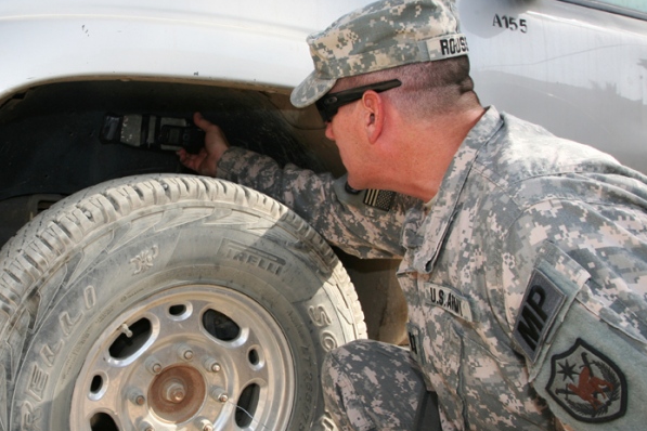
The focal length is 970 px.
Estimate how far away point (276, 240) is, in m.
1.612
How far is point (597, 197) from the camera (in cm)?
122.7
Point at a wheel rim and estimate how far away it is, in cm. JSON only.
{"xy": [181, 403], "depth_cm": 162.7}
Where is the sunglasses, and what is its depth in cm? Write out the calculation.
Position in the image: (350, 98)
Opposite edges: (316, 108), (399, 80)
Apparent size = √((399 − 316)² + (108 − 80)²) = 88 px
Physical size ≈ 13.2 cm
Distance from the camera = focal length × physical size / apparent size = 970 × 13.2 / 88 = 145.5 cm
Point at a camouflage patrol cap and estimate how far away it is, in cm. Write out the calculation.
Position in the image: (383, 39)
Opposite edges: (292, 91), (456, 9)
Apparent size = √((456 − 292)² + (91 − 9)²) = 183 px
Physical size ≈ 26.8 cm
Distance from the camera = focal length × physical size / apparent size = 970 × 26.8 / 183 = 142.1 cm
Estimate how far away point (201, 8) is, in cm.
150.3
